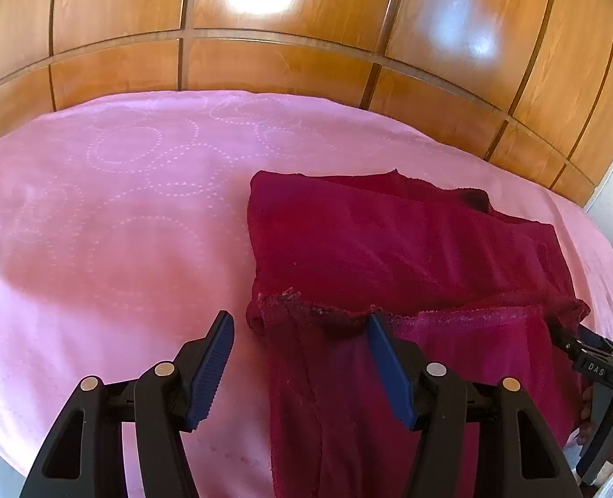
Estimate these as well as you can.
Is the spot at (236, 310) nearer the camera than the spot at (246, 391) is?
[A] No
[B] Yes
A

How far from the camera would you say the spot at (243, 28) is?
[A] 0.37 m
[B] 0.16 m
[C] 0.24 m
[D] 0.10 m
A

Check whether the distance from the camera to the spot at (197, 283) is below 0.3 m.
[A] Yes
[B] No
A

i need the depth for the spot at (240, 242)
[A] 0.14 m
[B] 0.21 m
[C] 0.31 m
B

